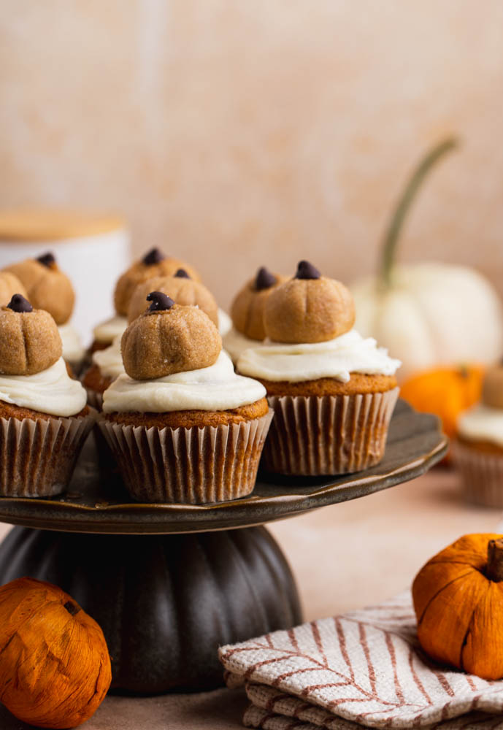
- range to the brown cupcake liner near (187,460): 23.2 inches
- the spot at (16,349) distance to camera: 22.8 inches
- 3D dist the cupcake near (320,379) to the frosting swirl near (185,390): 2.7 inches
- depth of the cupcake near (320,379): 24.4 inches
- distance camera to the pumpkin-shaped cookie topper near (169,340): 22.6 inches
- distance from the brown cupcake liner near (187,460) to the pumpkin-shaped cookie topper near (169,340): 1.9 inches
